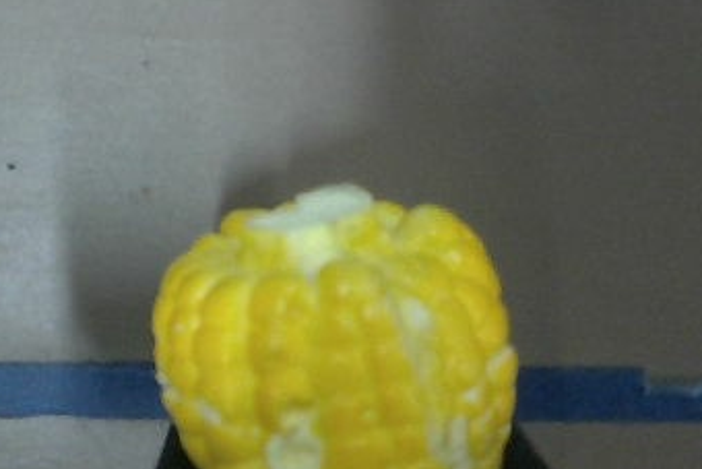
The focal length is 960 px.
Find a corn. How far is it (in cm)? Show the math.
Location: (333, 356)
Edges: (162, 385), (513, 385)
Size in pixels = 513 - 162 = 351 px
Physical size: about 4.4 cm
Depth = focal length * physical size / size in pixels = 960 * 4.4 / 351 = 12.0 cm
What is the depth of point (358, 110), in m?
0.17
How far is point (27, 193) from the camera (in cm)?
16.6
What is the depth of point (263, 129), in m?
0.17
